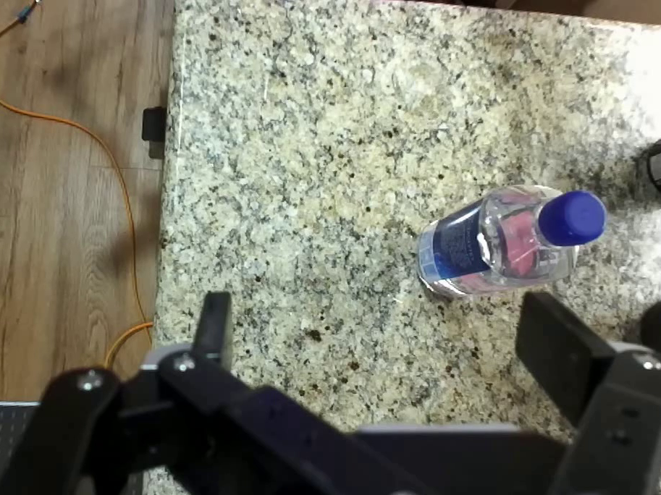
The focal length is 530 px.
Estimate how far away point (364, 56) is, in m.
0.486
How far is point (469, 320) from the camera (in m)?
0.463
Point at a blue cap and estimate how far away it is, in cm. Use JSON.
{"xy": [570, 219], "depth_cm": 29.0}
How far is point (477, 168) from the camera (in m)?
0.483
